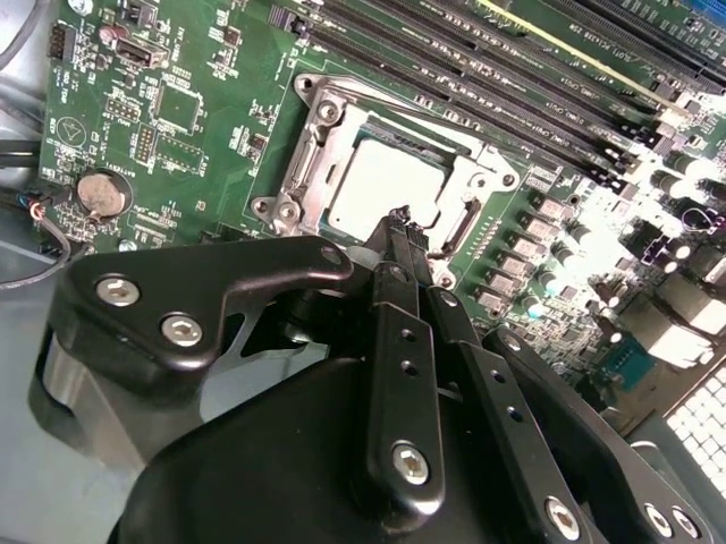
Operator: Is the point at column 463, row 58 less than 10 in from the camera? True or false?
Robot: True
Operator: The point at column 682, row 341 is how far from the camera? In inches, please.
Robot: 7.8 in
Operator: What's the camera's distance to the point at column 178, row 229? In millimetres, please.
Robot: 209 mm
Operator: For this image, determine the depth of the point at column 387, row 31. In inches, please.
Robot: 6.5 in
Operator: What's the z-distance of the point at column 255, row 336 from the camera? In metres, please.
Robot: 0.105 m
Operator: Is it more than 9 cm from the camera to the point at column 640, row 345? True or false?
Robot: True
